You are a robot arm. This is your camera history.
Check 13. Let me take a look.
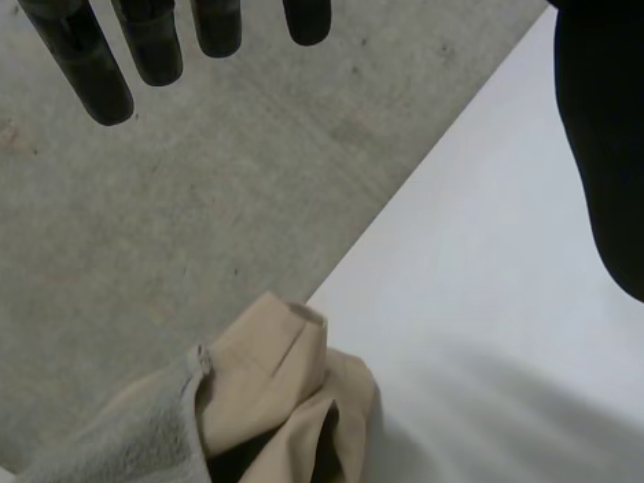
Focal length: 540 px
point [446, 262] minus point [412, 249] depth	-8.1 centimeters
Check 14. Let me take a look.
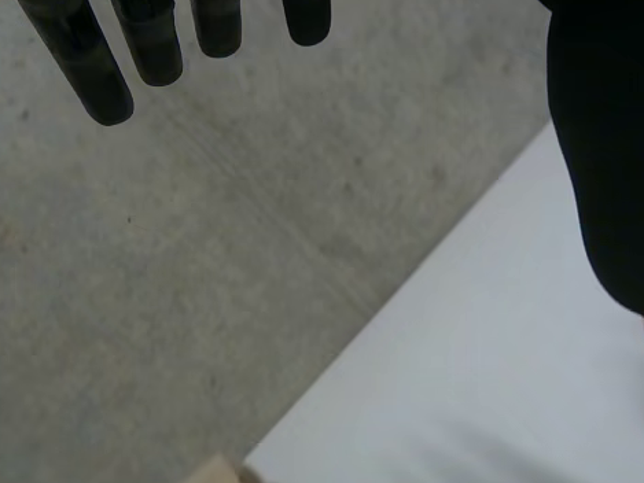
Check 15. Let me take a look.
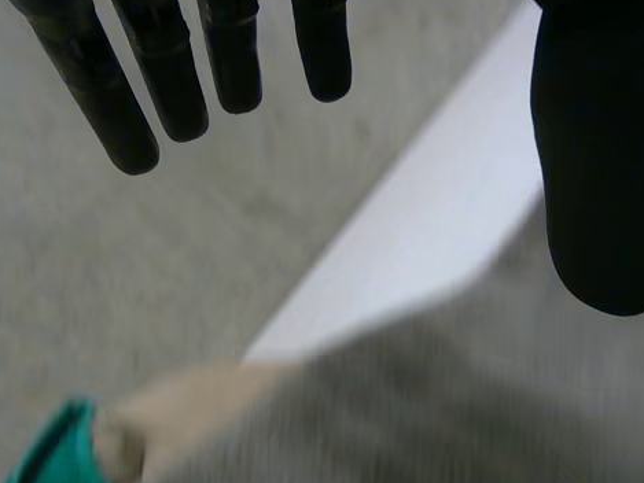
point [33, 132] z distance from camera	59.3 centimeters
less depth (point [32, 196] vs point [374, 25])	point [32, 196]
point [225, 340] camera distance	67.1 centimeters
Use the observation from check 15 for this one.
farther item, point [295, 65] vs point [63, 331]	point [295, 65]
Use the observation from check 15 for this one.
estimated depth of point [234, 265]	67.9 centimeters
